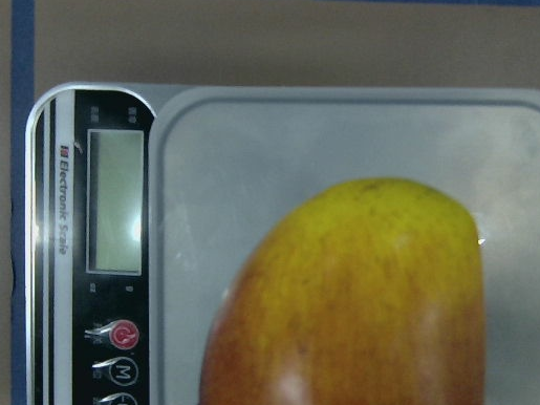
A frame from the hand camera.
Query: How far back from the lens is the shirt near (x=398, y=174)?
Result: I don't see any shirt in this image.
Query: What is the depth value of the mango near (x=353, y=331)?
Result: ~14.4 cm
